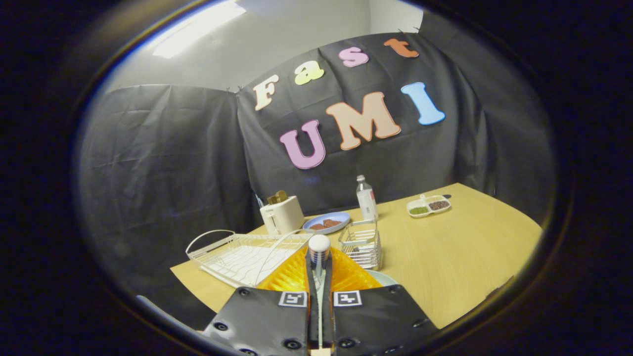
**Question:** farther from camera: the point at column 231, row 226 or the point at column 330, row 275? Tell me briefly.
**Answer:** I'd go with the point at column 231, row 226.

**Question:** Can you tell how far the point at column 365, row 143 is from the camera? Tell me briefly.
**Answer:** About 33.3 inches.

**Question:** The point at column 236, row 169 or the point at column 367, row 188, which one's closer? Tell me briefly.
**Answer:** It's the point at column 367, row 188.

